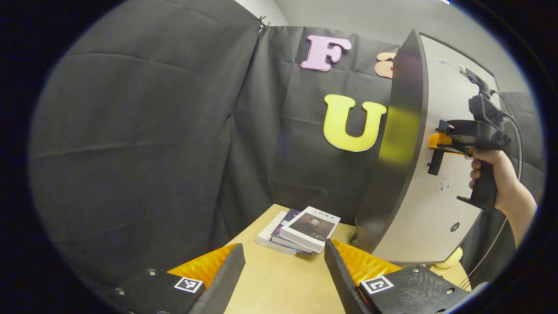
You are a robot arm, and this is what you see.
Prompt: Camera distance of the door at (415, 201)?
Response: approx. 335 mm

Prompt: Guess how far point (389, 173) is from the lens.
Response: approx. 476 mm

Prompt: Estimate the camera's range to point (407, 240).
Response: approx. 349 mm

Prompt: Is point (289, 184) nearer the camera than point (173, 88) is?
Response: no

